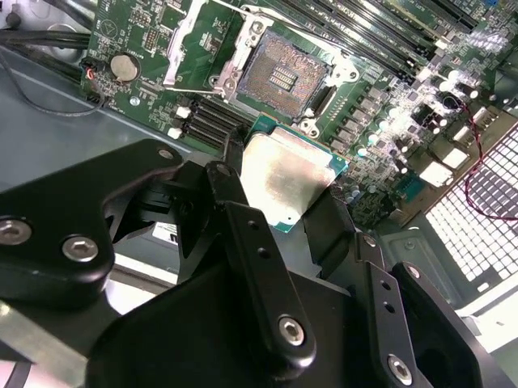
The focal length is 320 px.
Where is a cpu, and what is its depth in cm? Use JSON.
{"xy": [285, 171], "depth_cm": 14.8}
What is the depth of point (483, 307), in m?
0.197
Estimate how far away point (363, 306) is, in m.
0.086
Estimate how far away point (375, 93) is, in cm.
25.3
